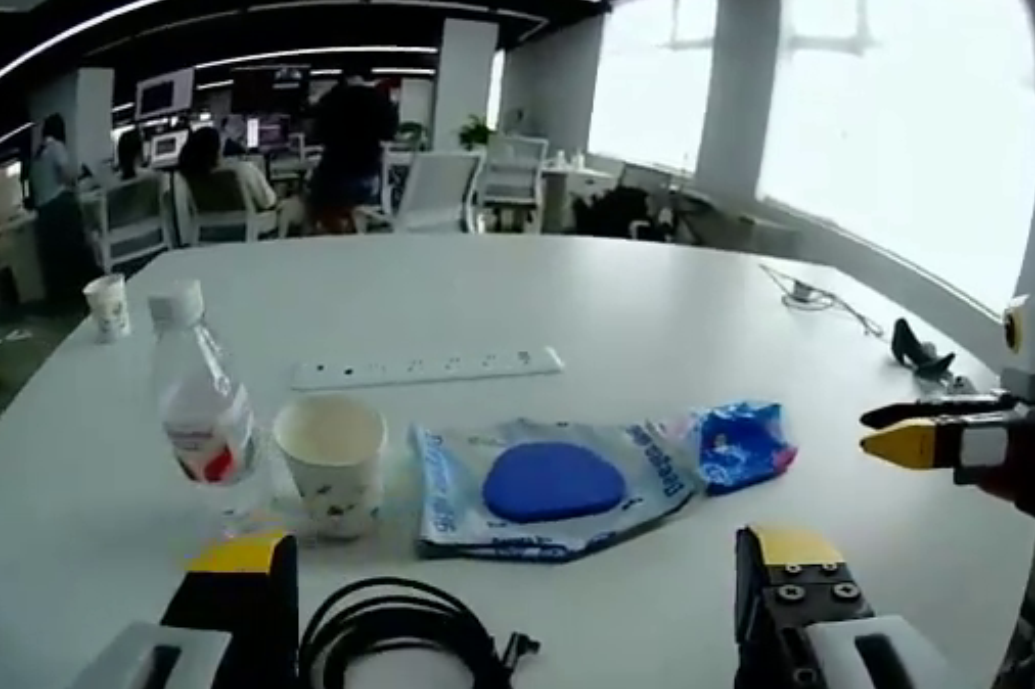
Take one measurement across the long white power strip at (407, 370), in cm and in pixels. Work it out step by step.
Physical span ≈ 30.7 cm
Edges: (292, 377), (562, 361)
Span in the image = √((562 − 292)² + (377 − 361)²) = 270 px
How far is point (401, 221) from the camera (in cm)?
196.7
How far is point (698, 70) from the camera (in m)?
2.599
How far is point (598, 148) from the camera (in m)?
4.001
